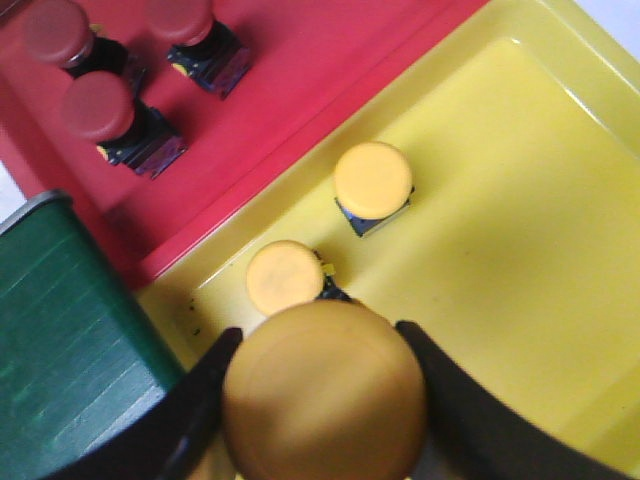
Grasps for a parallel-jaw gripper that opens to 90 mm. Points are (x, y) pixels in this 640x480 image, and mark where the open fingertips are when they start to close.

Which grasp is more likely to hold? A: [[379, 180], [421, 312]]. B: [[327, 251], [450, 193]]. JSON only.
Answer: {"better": "B", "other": "finger_hits_object"}

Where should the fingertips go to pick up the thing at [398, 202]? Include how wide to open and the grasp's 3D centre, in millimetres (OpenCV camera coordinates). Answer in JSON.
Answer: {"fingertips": [[318, 200], [431, 186]], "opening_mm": 60, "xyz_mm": [27, -19, 261]}

